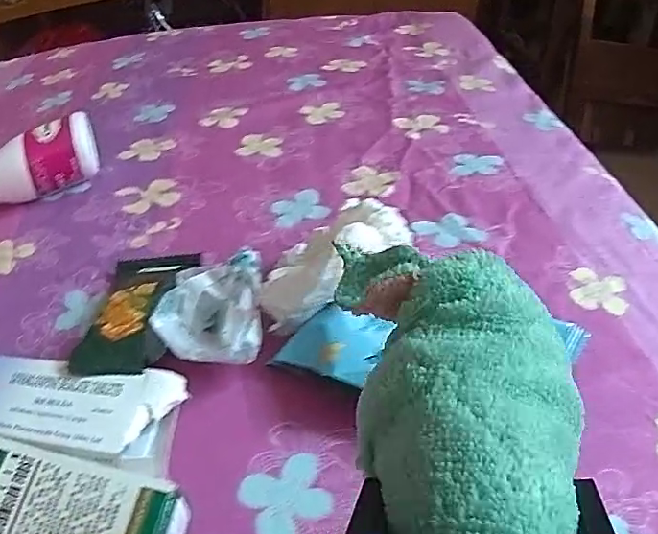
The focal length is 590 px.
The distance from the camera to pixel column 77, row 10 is 1.30 m.
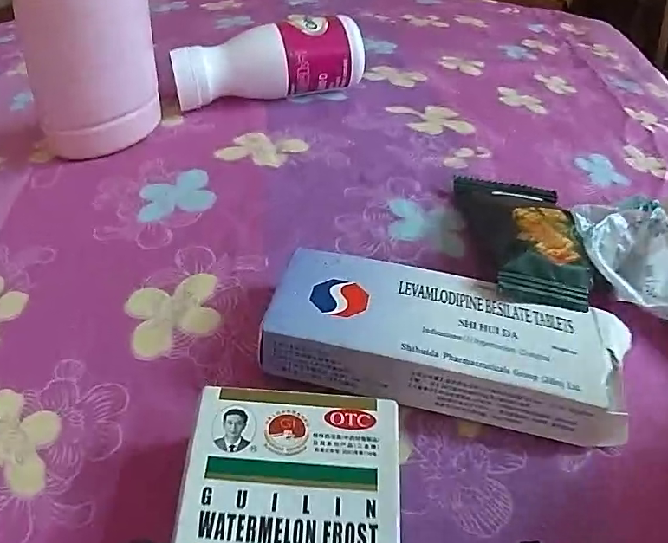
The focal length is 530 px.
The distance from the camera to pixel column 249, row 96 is 0.30 m.
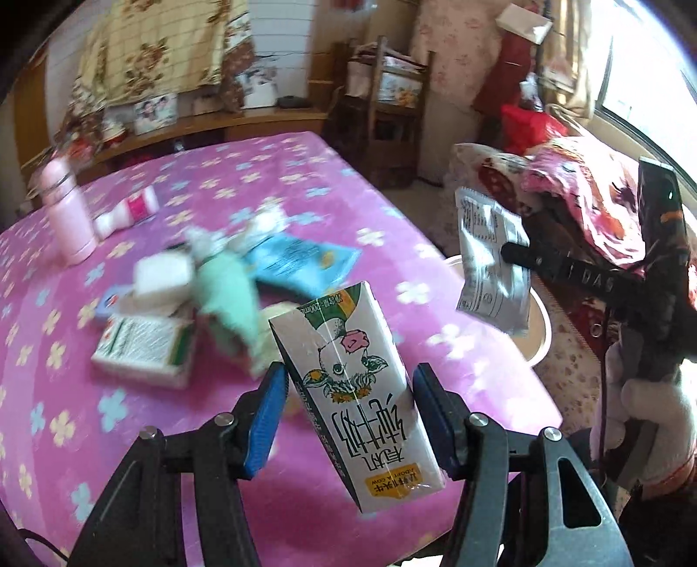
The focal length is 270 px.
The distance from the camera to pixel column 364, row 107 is 1.15 m.
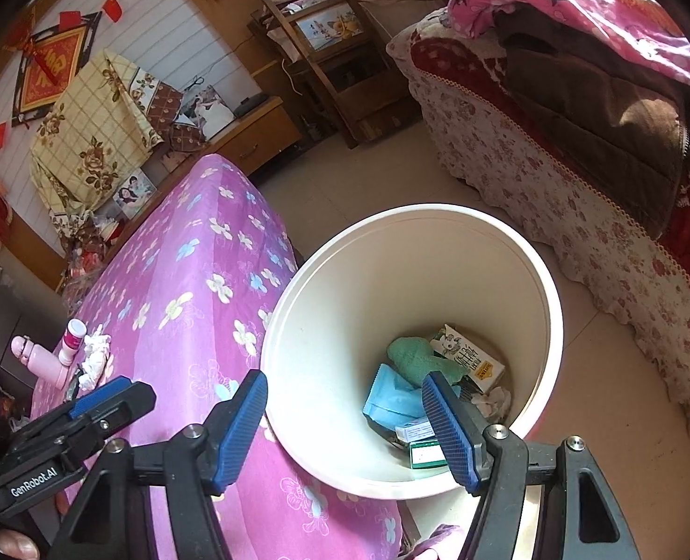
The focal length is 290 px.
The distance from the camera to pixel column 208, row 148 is 1.18 m.
